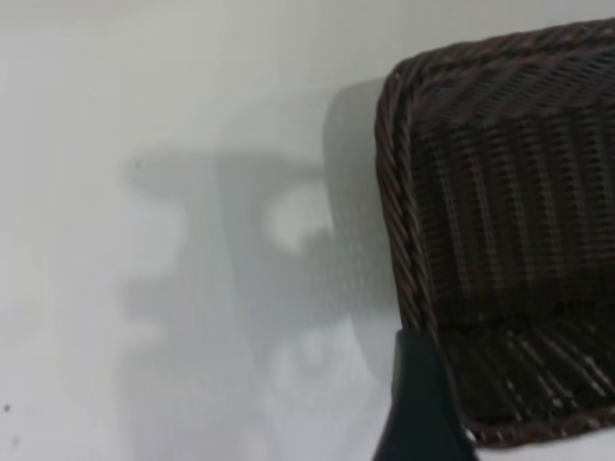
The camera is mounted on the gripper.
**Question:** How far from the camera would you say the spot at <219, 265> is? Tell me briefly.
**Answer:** The distance from the camera to the spot at <219, 265> is 36.9 cm.

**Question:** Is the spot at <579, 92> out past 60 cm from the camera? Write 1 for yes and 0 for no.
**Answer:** 0

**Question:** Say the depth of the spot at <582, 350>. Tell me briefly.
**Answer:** The depth of the spot at <582, 350> is 33.7 cm.

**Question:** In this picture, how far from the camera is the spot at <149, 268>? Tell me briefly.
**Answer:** The spot at <149, 268> lies at roughly 36.4 cm from the camera.

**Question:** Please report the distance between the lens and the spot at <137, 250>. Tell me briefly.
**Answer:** The spot at <137, 250> is at a depth of 36.2 cm.

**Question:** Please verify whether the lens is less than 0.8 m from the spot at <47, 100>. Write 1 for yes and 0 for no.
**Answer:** 1

